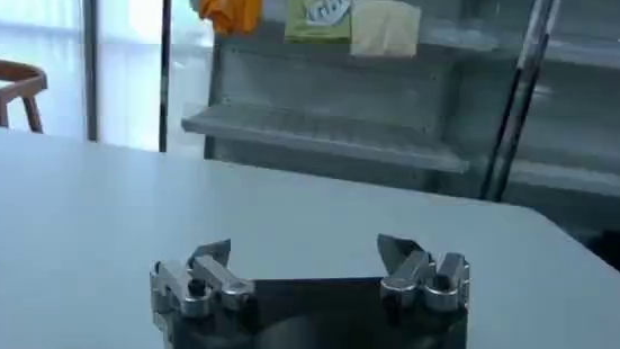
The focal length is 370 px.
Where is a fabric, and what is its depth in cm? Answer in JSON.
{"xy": [385, 19], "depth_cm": 105.6}
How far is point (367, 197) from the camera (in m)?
0.564
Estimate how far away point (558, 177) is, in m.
1.120
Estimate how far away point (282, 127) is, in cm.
123.7
